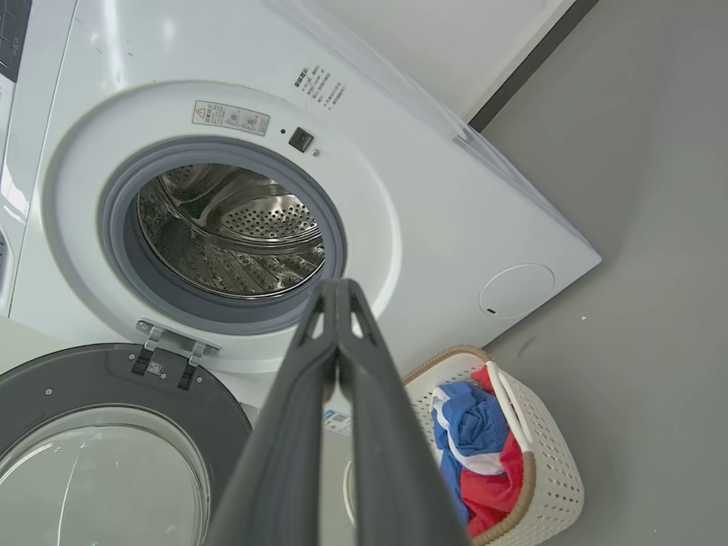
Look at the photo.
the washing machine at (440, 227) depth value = 49.9 cm
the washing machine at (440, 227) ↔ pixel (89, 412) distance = 55.5 cm
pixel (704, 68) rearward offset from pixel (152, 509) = 8.9 cm
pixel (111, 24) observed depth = 31.9 cm
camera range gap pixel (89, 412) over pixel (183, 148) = 8.3 cm
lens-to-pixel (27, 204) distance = 42.8 cm
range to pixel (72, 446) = 46.9 cm
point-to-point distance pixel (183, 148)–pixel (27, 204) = 22.6 cm
